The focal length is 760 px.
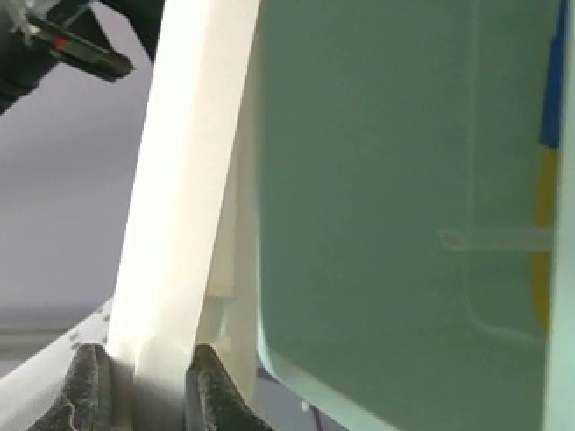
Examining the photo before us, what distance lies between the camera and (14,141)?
73.3cm

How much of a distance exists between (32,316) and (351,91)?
0.59 m

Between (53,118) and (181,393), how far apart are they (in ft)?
2.15

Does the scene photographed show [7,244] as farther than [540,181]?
Yes

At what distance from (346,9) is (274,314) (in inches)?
5.62

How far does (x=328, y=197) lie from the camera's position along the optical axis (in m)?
0.36

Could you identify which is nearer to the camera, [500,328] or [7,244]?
[500,328]

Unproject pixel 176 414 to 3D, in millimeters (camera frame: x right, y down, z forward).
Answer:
(-19, 34, 128)

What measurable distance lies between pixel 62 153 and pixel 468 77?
487mm

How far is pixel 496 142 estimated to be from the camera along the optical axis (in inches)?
15.20

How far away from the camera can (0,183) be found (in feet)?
2.46

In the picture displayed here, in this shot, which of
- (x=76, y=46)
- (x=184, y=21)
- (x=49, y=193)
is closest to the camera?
(x=184, y=21)

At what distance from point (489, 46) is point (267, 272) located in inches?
5.90

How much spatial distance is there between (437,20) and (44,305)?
60.1 cm

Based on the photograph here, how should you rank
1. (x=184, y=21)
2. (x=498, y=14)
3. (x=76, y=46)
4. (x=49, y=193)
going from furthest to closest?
1. (x=49, y=193)
2. (x=498, y=14)
3. (x=76, y=46)
4. (x=184, y=21)

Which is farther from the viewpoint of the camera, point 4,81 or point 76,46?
point 4,81

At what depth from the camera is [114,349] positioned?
0.13 metres

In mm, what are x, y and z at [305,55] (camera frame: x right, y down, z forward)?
(6, -72, 357)

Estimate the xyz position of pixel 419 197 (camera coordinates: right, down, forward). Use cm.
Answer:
(6.1, -0.8, 37.9)

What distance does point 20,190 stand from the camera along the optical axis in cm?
76.0

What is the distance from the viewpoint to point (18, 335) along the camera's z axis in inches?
32.36

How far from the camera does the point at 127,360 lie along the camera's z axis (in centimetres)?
12.7

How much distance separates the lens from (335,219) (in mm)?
365
